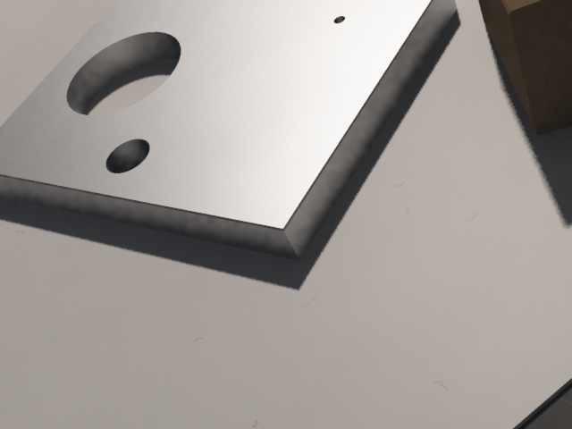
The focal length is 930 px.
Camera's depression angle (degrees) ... 41
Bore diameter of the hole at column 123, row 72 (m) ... 0.051
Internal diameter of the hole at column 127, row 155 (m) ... 0.018
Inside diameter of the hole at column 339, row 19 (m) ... 0.005
